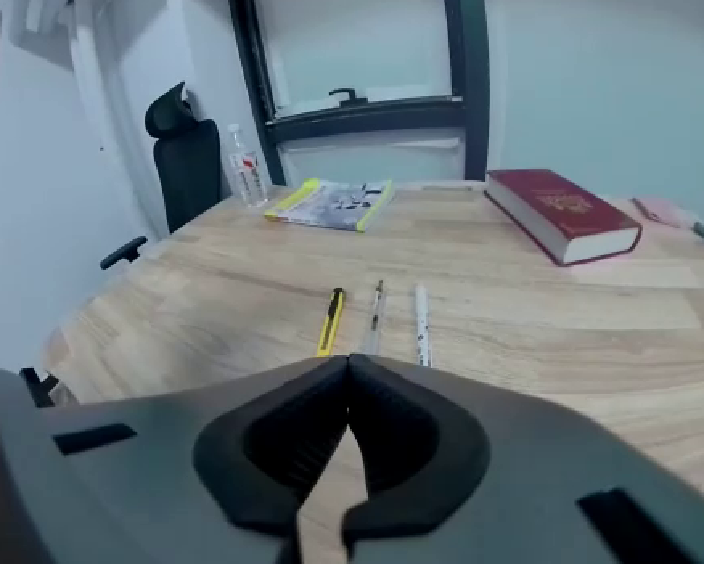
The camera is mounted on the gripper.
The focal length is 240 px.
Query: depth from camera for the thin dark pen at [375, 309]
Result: 29.6cm.
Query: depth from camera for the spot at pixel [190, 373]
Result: 25.9cm.
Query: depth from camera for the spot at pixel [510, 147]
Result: 72.2cm.
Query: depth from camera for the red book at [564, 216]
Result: 28.9cm.
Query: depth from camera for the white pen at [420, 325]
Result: 26.5cm.
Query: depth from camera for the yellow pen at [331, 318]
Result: 29.6cm.
